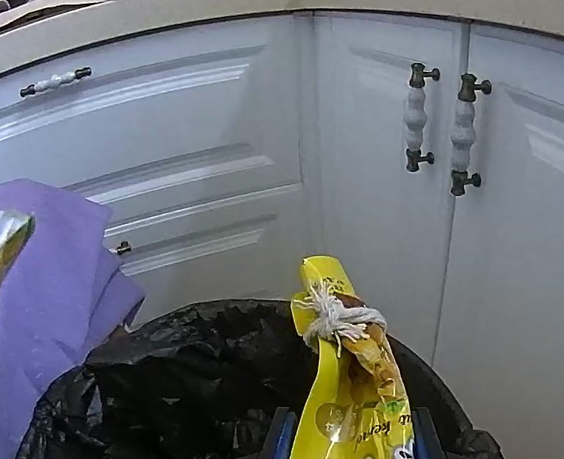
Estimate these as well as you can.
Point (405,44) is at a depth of 47.8 centimeters.
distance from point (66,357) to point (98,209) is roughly 21.5 centimeters
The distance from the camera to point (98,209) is 48.4 centimeters.
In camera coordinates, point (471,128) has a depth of 38.2 centimeters.
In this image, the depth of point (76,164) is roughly 71.1 centimeters.
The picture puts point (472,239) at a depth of 43.7 centimeters.
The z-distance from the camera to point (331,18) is 64.8 centimeters.
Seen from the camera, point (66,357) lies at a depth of 30.8 centimeters.
